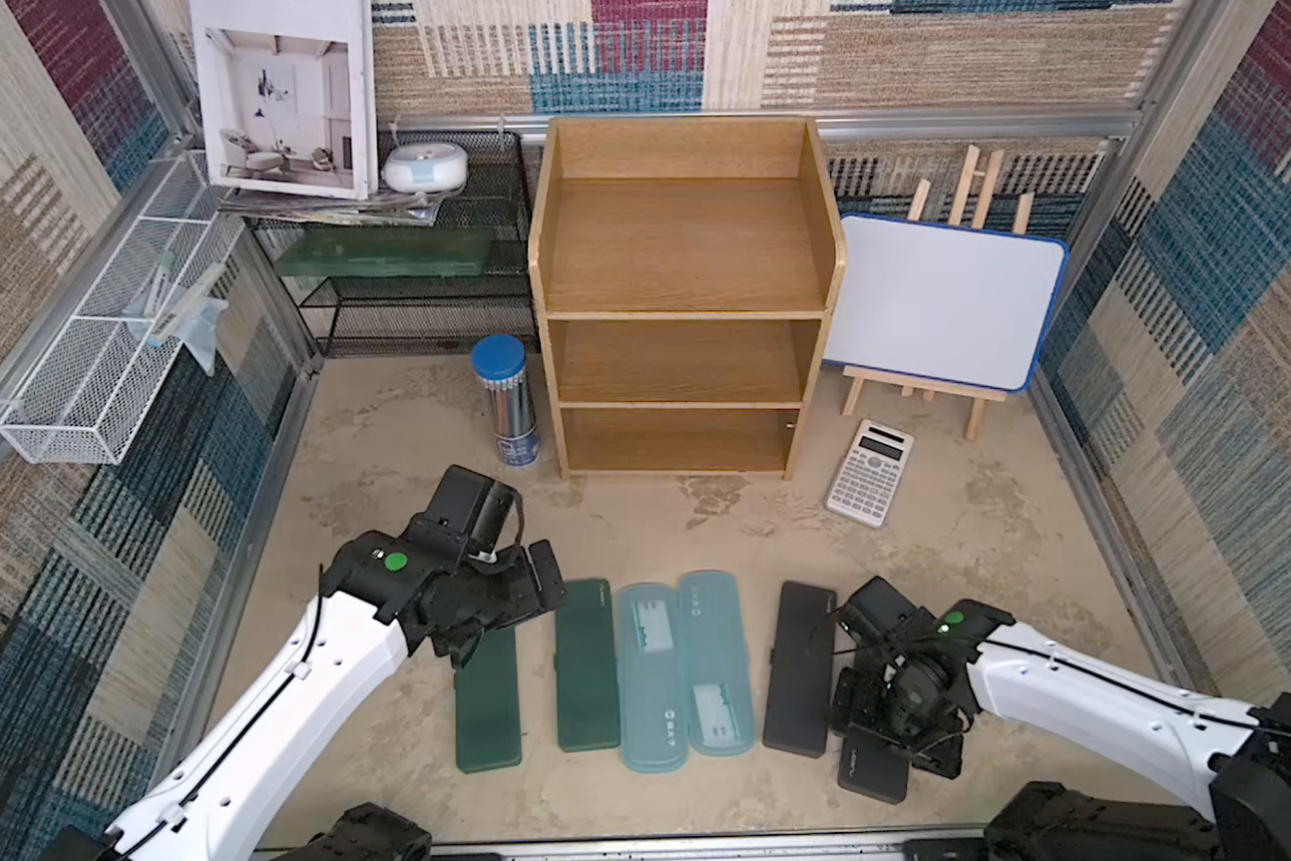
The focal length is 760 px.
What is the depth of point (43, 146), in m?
0.73
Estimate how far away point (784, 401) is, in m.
0.93
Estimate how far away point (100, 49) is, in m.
0.81
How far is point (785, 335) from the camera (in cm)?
100.7
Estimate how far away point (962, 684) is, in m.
0.61
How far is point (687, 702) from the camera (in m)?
0.86
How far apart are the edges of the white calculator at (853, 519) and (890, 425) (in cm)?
16.3
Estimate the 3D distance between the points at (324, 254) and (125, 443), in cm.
40.4
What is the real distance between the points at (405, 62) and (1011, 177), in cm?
81.5
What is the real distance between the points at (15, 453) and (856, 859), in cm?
87.7
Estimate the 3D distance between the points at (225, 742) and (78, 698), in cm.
47.4
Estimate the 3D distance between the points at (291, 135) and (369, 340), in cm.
46.2
